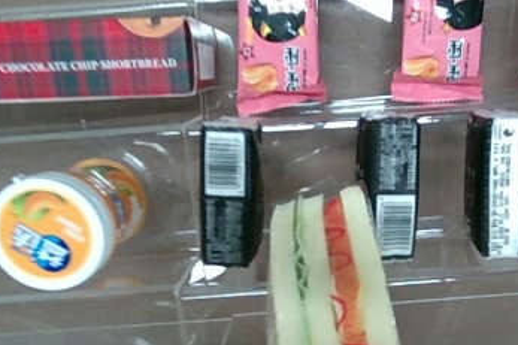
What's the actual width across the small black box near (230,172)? 3.1 cm
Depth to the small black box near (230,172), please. 29.0 cm
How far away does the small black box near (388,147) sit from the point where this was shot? 28.8 cm
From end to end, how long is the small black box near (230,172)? 7.4 cm
